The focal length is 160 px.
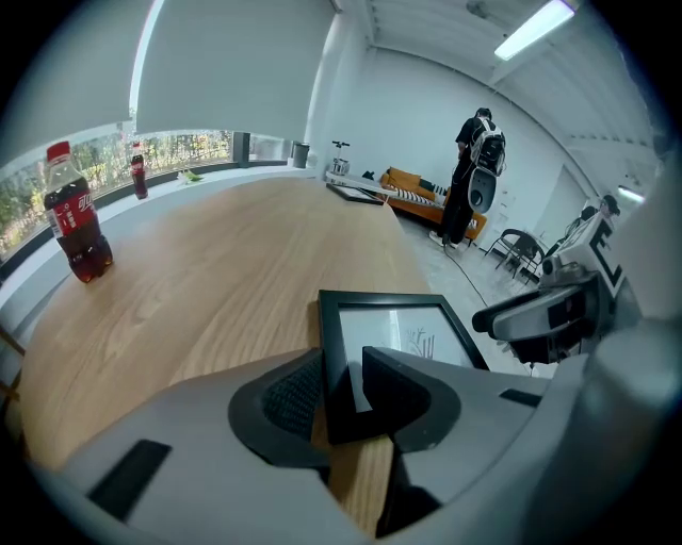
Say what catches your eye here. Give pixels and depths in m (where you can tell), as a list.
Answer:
- bottle (78, 219)
- table (213, 287): 0.125 m

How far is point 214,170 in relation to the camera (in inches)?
33.00

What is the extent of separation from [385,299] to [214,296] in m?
0.15

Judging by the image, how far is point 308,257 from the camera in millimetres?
195

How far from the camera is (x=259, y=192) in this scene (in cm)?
38.2

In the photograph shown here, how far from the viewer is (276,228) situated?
0.24 m

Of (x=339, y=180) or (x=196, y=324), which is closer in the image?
(x=196, y=324)

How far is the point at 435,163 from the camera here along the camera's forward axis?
212.0 centimetres

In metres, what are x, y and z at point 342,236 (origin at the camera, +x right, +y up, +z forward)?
(0.005, 0.056, 0.262)

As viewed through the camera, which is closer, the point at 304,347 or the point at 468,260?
the point at 304,347

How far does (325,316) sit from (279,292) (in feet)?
0.17

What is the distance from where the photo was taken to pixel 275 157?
1.51 meters

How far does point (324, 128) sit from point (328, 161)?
558 millimetres

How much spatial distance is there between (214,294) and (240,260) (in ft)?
0.17

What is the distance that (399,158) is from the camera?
2.22 meters

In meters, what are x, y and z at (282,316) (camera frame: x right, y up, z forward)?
(-0.046, -0.038, 0.123)

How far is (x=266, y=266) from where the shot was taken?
16.5 cm

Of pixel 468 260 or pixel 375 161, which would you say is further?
pixel 375 161
